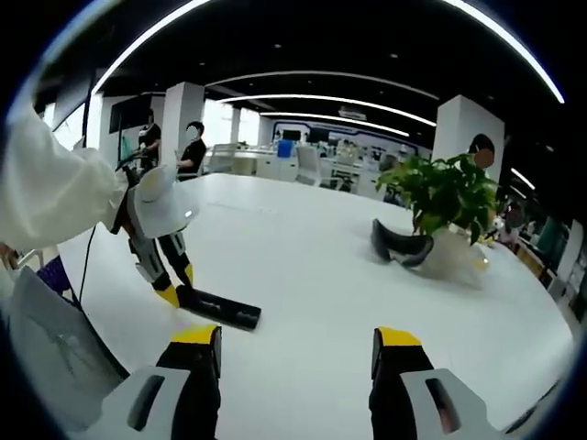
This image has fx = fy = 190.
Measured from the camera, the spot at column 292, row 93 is 4.0 m away.
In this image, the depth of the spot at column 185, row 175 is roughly 1.9 m.
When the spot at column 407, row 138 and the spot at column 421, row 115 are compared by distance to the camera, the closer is the spot at column 421, row 115.
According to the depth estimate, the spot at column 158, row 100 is 2.8 m from the camera.
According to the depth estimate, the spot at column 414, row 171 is 0.4 m from the camera.
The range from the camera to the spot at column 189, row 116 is 3.0 m.
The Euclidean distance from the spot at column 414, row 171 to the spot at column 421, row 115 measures 4.7 m.
